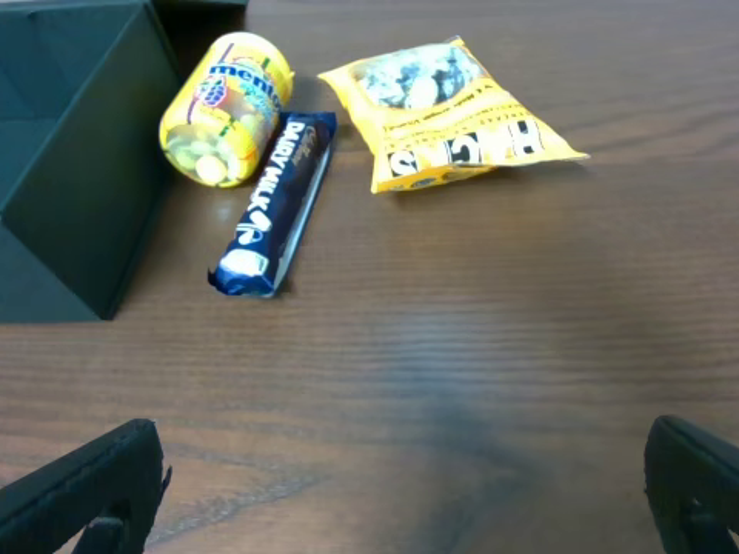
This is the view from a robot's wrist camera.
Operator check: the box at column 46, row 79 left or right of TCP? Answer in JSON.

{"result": "left"}

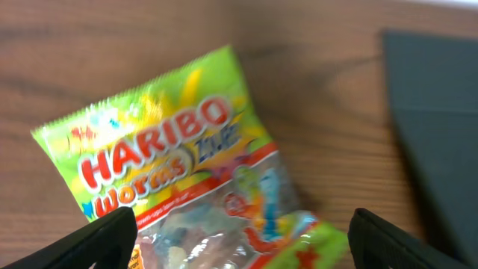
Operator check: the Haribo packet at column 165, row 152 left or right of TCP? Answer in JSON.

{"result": "left"}

